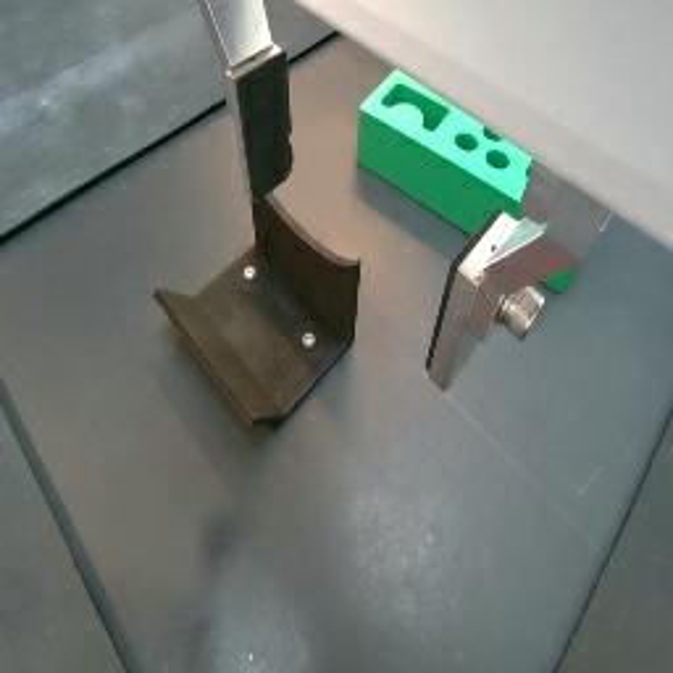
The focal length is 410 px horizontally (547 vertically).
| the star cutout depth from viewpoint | can't see any star cutout |
